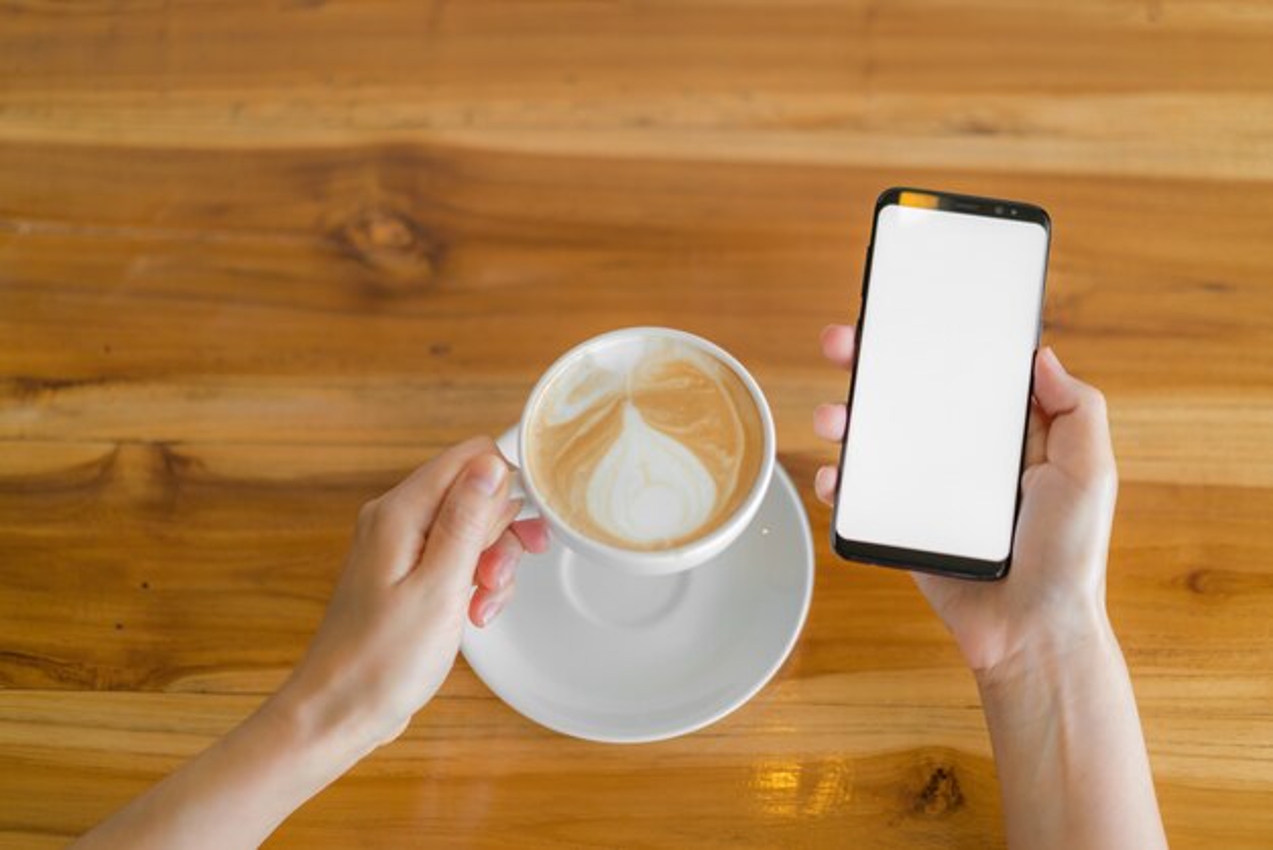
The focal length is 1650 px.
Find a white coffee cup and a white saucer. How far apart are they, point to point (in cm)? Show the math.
White coffee cup: at (631, 556), depth ≈ 65.0 cm
White saucer: at (649, 633), depth ≈ 72.1 cm
Gap across the image ≈ 4.0 cm
Depth gap = 72.1 - 65.0 = 7.1 cm
Distance = √(gap across the image² + depth gap²) = √(4.0² + 7.1²) = 8.1 cm
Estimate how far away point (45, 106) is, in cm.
82.4
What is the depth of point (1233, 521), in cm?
75.1
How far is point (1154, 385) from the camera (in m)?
0.766
